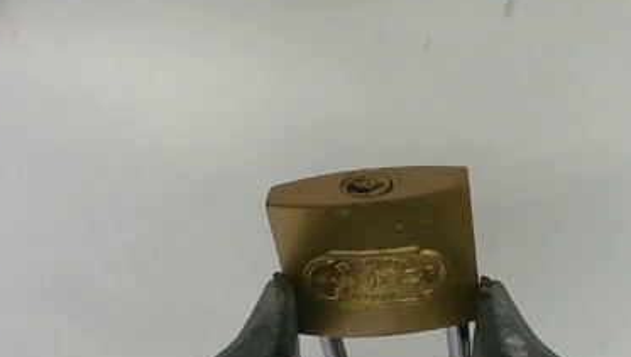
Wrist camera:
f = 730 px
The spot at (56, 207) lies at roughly 42.9 cm from the camera.
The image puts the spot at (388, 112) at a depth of 33.0 cm.
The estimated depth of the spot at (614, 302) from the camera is 30.0 cm.
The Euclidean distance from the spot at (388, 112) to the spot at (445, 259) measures 20.5 cm.
